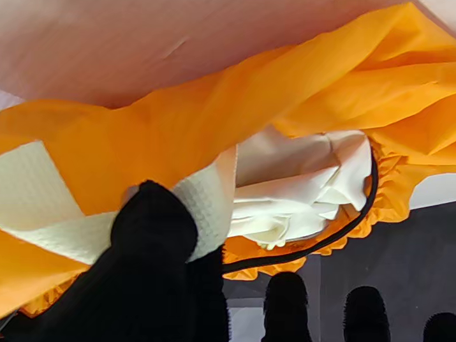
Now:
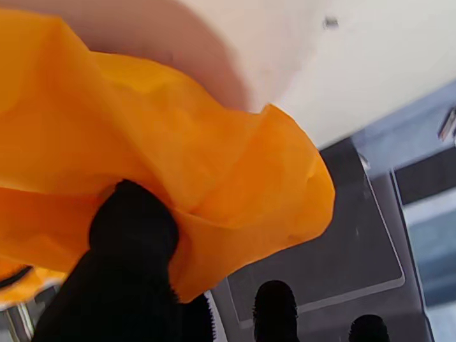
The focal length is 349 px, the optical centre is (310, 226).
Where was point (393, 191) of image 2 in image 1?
out of view
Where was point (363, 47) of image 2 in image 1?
out of view
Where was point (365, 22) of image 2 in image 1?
out of view
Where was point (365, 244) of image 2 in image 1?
out of view
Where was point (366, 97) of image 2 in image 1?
out of view
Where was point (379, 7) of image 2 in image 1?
out of view
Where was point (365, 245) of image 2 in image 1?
out of view
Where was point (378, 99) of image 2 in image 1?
out of view
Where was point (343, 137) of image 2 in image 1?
out of view
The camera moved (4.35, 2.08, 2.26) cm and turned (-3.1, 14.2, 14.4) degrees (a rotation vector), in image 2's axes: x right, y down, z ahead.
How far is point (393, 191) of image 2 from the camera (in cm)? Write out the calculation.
Same point in image 1: out of view, so can't triangulate
Depth ≈ 52.2 cm
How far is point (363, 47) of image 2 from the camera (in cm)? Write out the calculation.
Same point in image 1: out of view, so can't triangulate
Depth ≈ 30.4 cm
